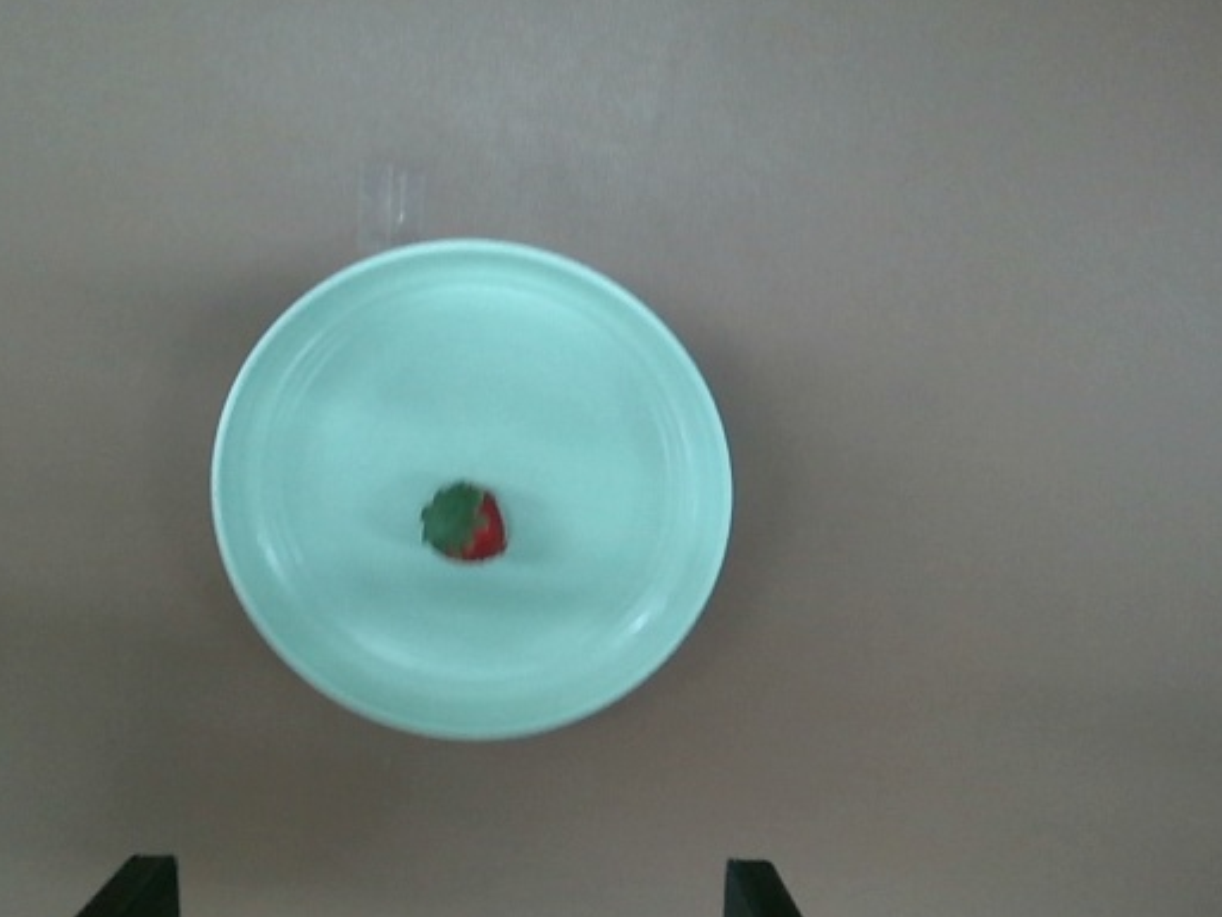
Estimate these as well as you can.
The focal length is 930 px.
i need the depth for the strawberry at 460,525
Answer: 35.0 centimeters
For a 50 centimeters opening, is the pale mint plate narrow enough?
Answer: yes
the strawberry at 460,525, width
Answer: 3.0 centimeters
